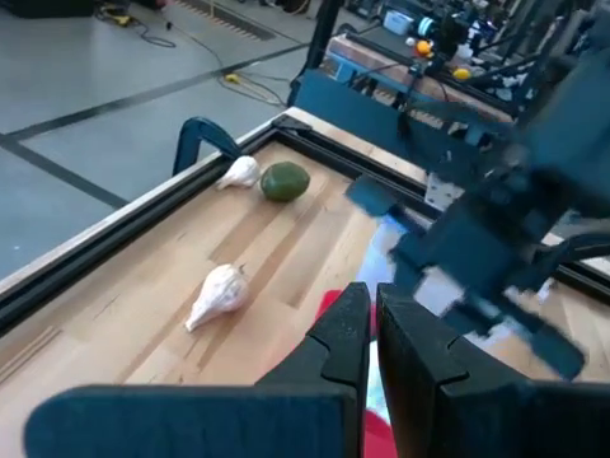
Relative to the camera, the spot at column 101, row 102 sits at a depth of 7.9 ft.
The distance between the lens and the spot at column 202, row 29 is 13.2 ft.
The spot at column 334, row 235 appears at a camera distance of 1.8 ft.
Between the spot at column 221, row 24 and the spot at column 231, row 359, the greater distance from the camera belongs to the spot at column 221, row 24.
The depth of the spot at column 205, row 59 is 11.3 ft.
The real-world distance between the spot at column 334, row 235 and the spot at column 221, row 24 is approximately 14.6 ft.
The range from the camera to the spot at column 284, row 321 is 1.4 ft.
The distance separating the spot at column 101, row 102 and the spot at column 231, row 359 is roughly 8.1 ft.
